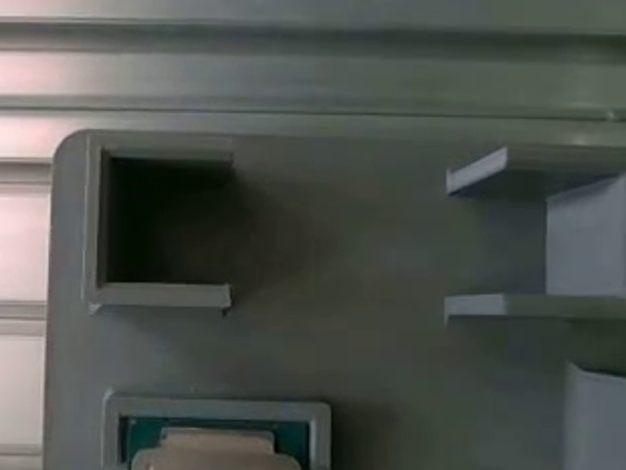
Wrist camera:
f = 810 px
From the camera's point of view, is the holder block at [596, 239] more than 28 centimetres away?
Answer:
No.
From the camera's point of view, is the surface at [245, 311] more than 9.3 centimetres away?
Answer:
Yes.
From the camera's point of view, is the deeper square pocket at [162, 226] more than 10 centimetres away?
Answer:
Yes.
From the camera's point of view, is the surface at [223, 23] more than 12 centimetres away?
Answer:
Yes.
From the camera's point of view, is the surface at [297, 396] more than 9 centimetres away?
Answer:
Yes.
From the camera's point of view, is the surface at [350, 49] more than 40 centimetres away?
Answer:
No.
